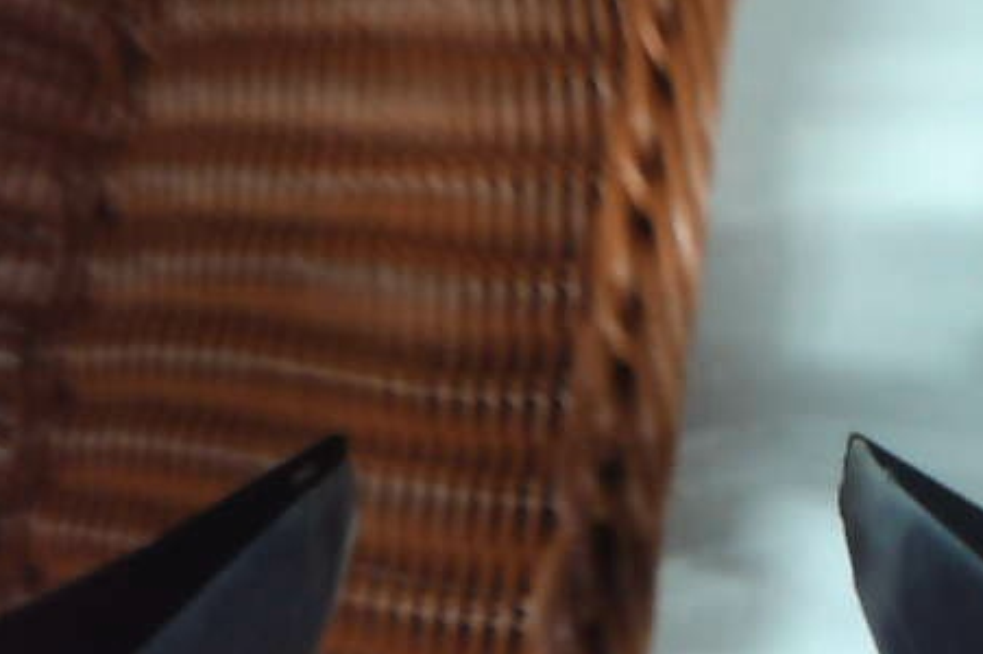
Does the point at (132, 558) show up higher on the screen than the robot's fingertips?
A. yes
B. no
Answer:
B
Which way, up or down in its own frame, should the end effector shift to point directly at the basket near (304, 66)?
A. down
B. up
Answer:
B
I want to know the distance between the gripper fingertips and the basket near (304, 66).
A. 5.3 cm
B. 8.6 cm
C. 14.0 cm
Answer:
C
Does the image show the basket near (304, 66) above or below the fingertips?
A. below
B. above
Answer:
B
